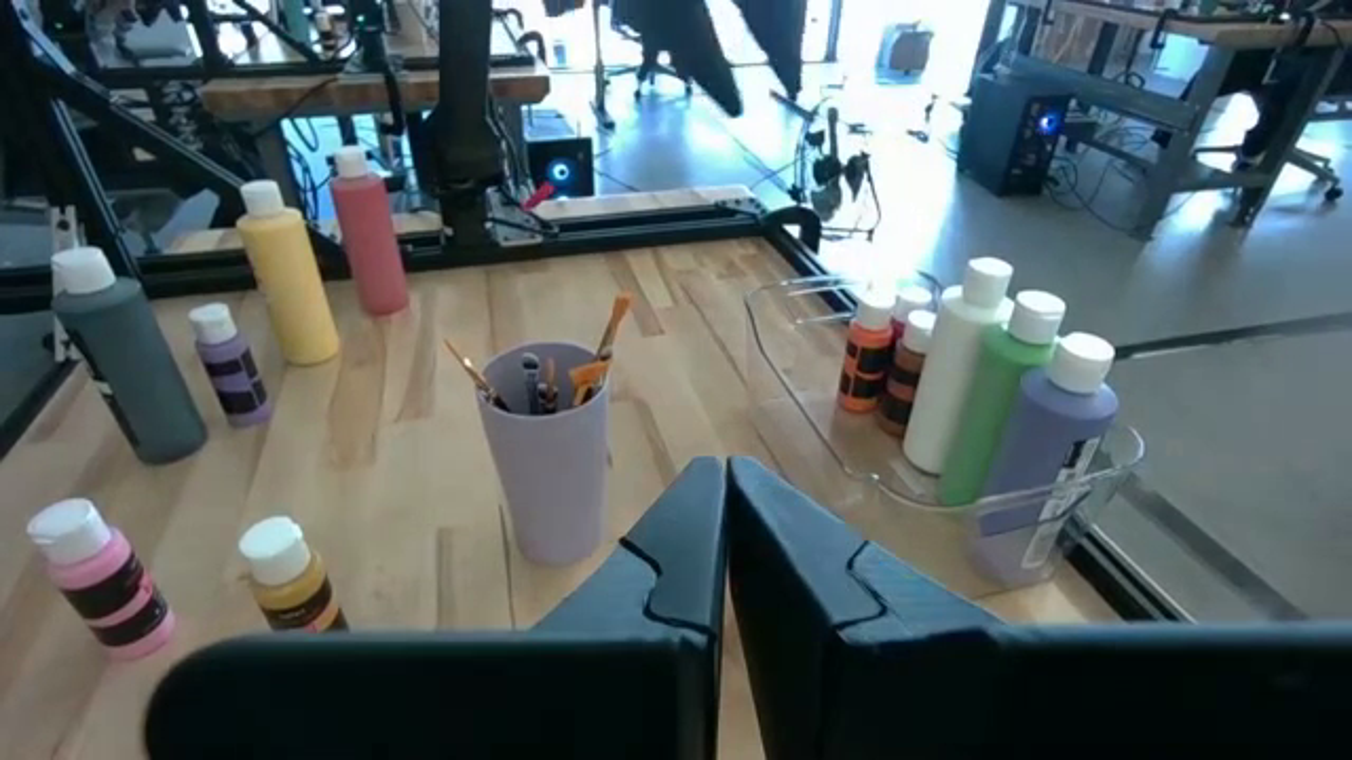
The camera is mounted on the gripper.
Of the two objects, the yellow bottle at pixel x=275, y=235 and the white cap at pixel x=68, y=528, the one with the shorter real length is the white cap.
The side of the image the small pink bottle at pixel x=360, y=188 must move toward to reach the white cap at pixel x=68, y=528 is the left.
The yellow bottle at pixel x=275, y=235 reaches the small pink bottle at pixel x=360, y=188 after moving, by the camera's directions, 3.5 cm to the right, 5.9 cm up and 7.8 cm forward.
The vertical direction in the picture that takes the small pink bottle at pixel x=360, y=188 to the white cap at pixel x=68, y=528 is down.
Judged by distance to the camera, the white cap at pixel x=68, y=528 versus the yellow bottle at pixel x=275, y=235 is closer.
